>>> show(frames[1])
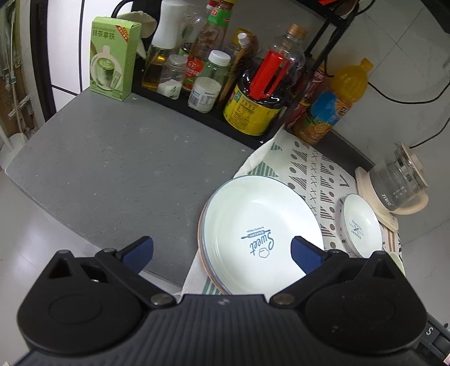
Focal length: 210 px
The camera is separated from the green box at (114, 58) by 28.3 cm.
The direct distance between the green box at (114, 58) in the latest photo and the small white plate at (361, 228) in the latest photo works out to 64.9 cm.
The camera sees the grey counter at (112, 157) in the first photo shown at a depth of 30.0 cm.
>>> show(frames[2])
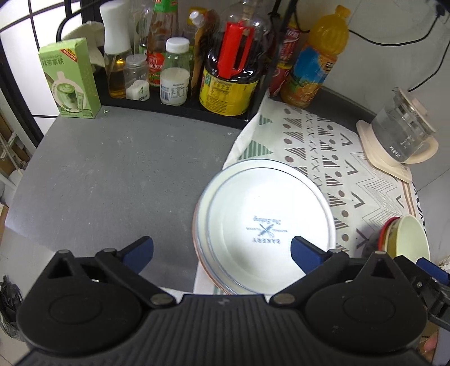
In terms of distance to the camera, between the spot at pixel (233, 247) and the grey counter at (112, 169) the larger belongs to the grey counter at (112, 169).
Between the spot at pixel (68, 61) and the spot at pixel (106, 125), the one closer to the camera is the spot at pixel (68, 61).
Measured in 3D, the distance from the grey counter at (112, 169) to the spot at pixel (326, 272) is 32.3 cm.
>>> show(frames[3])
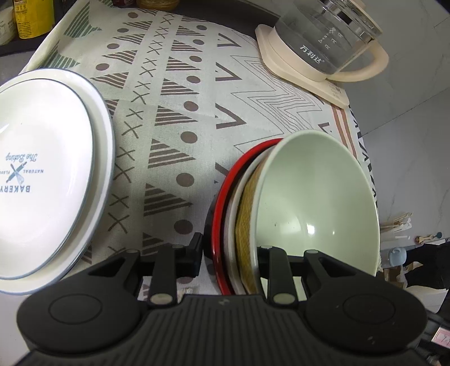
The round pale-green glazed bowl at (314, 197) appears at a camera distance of 18.6 cm.
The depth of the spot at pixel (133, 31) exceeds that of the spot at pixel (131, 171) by 4.4 cm.
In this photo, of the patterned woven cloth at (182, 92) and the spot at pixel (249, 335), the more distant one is the patterned woven cloth at (182, 92).
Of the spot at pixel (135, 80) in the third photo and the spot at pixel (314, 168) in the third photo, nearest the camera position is the spot at pixel (314, 168) in the third photo.
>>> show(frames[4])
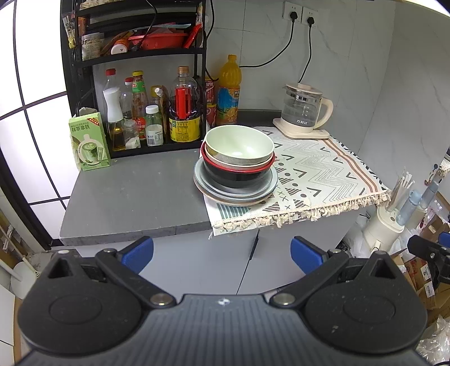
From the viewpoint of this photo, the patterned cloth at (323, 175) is 59.4 cm away.
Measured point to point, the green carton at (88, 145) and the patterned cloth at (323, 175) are 69.9 cm apart.
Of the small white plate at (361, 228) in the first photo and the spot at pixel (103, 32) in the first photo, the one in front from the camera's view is the spot at pixel (103, 32) in the first photo.
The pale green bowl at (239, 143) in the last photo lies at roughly 50.4 cm from the camera.
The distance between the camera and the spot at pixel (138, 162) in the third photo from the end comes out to 31.6 cm.
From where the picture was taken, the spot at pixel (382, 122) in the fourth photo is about 98.5 cm away.
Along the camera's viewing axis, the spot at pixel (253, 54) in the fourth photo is 68.3 cm out.
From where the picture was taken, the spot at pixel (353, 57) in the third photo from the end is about 37.3 cm away.
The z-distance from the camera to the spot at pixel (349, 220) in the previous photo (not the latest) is 17.2 cm.
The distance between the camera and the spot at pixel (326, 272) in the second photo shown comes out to 7.5 cm.
